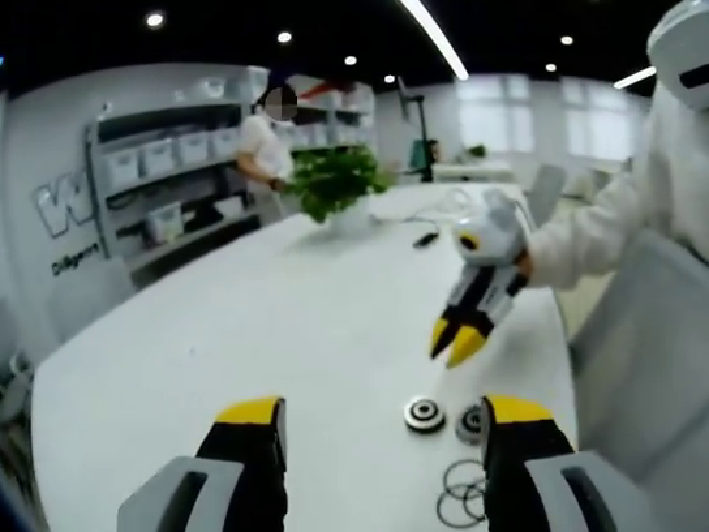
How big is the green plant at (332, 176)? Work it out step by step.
Physical size ≈ 27.5 cm
Opposite edges: (296, 195), (373, 156)
Size in the image = √((373 − 296)² + (195 − 156)²) = 86 px
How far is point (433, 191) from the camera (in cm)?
162.6
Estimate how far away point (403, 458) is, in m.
0.223
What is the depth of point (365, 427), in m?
0.265
